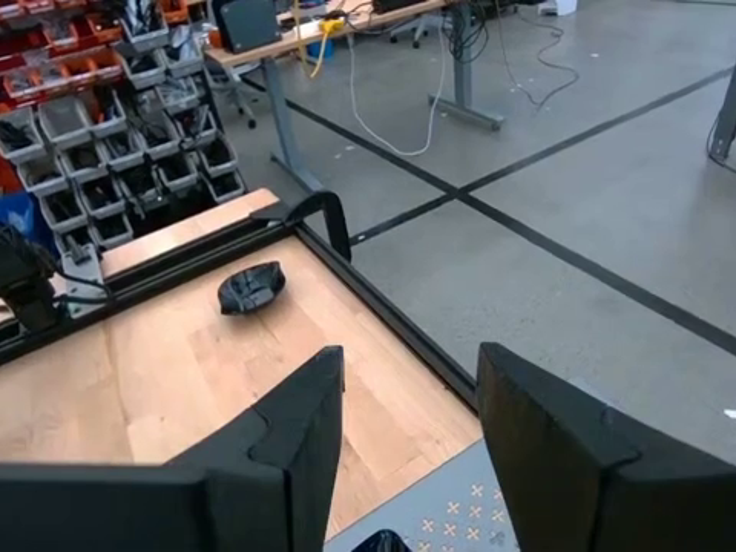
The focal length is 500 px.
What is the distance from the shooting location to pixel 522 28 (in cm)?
436.4

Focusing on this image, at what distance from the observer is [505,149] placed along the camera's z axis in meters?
2.716

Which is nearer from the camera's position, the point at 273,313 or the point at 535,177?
the point at 273,313

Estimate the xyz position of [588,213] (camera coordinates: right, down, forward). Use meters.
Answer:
(0.941, -0.266, 2.142)

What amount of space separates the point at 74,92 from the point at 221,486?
2.286 meters

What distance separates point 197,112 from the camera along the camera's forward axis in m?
2.113

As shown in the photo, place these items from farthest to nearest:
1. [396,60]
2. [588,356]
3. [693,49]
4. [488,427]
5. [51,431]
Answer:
[396,60]
[693,49]
[588,356]
[51,431]
[488,427]

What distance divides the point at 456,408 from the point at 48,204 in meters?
2.091

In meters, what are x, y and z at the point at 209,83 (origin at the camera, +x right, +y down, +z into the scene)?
(-0.683, -0.827, 2.112)

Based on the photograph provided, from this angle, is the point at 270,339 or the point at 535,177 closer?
the point at 270,339

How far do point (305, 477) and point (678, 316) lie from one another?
1.869m

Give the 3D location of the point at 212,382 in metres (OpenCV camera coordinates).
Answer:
(-0.176, 0.120, 0.554)

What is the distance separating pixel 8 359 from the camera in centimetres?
62.9

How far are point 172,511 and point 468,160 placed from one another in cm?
276.5

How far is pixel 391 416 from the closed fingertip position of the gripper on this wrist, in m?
0.396

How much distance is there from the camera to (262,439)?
0.209ft

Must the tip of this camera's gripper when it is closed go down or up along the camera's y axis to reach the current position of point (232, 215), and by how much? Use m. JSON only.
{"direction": "up", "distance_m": 0.121}

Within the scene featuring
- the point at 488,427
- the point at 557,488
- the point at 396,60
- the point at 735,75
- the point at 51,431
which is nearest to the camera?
the point at 557,488

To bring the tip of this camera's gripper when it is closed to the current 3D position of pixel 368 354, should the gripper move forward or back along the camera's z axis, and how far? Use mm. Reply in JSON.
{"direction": "forward", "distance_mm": 445}

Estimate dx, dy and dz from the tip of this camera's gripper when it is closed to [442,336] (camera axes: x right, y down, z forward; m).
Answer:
(0.245, 0.188, 1.595)

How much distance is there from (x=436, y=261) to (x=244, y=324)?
1475mm

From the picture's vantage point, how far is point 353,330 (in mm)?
589

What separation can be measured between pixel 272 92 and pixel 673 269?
1958mm

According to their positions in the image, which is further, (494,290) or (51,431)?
(494,290)

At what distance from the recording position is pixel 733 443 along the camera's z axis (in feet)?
4.166

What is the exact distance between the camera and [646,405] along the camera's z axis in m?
1.390

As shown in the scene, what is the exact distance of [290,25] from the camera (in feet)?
7.406
